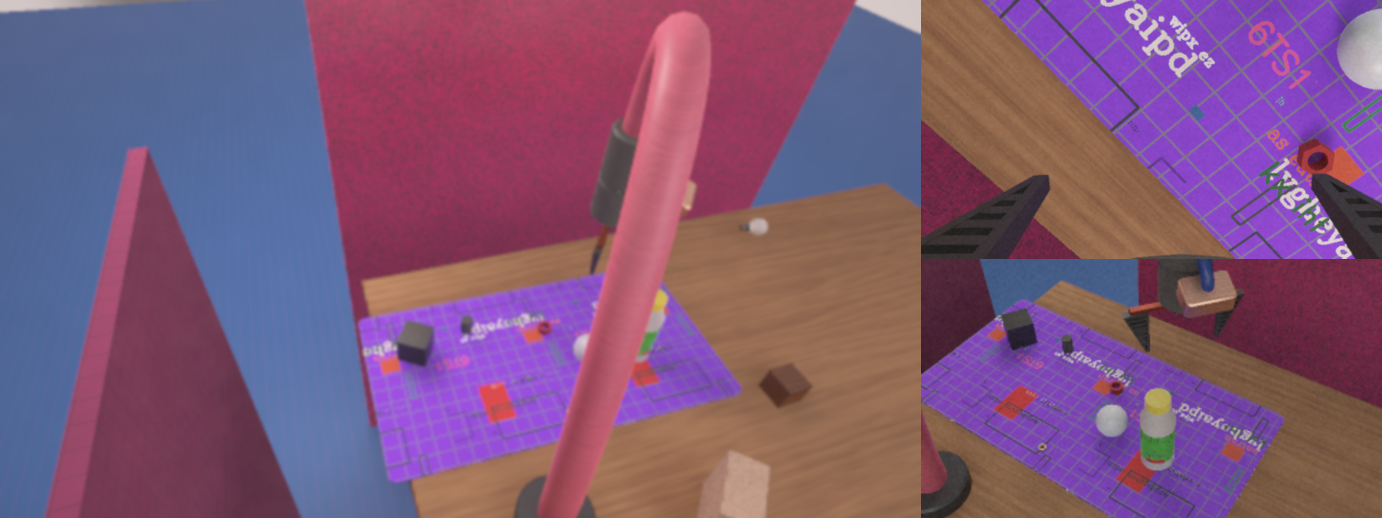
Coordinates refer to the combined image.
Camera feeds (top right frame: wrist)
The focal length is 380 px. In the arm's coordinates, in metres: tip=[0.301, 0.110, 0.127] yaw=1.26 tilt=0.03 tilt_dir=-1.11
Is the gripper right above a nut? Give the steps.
Nut: at (1319, 165)
Where the gripper would land: (1184, 91)
Error right in the image ≈ 0.086 m
Error up in the image ≈ -0.047 m
Image right, in the arm's axes = (cos(yaw), sin(yaw)) = (cos(1.26), sin(1.26)) = (0.306, 0.952)
Image up, in the arm's axes = (-sin(yaw), cos(yaw)) = (-0.952, 0.306)
Move = error right × image right + error up × image up = 0.086 × (0.306, 0.952) + (-0.047) × (-0.952, 0.306) = (0.071, 0.067) m
New position = tip + move = (0.301, 0.110) + (0.071, 0.067) = (0.372, 0.177) m
Length of the move = √(0.071² + 0.067²) = 0.098 m
Lined up (within 0.02 m)? 0.098 ≥ 0.02, so no
